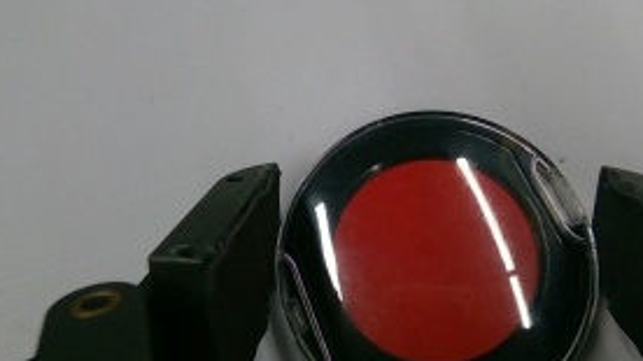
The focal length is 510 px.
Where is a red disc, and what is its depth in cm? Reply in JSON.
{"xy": [432, 271], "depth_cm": 9.6}
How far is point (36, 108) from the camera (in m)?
0.121
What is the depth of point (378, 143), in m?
0.090
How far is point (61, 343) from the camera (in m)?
0.054
